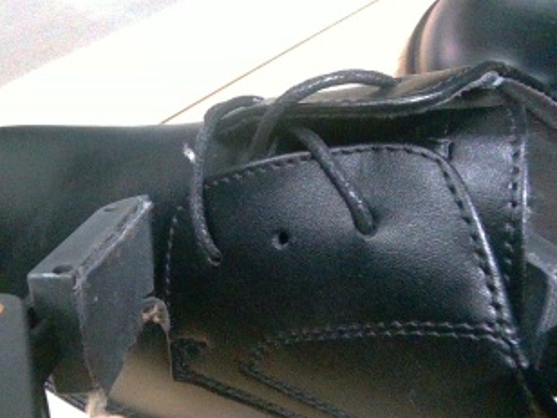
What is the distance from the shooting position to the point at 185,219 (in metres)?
0.087

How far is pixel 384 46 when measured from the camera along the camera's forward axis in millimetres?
241

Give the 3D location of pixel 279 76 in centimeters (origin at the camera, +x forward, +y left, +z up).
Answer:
(22.8, 0.0, 7.6)

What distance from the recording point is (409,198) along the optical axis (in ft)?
0.247

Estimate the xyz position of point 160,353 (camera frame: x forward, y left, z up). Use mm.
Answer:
(91, 28, -34)

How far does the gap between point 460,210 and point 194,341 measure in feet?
0.202

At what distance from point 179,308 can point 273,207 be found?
3.2cm

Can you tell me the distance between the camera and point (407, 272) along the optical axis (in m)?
0.073

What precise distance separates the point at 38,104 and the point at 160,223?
0.180 metres

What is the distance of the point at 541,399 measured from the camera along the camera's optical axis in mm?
70

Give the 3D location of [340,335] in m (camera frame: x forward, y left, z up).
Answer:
(0.077, -0.012, -0.025)

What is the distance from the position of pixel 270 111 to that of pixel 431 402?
0.066 metres

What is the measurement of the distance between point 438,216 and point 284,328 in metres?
0.037

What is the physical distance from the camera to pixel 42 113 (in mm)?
214

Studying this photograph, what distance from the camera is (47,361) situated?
62 millimetres

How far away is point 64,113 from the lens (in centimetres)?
21.4

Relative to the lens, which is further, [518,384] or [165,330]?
[165,330]

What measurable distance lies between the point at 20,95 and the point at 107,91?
0.169ft

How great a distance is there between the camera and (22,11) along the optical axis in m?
0.259
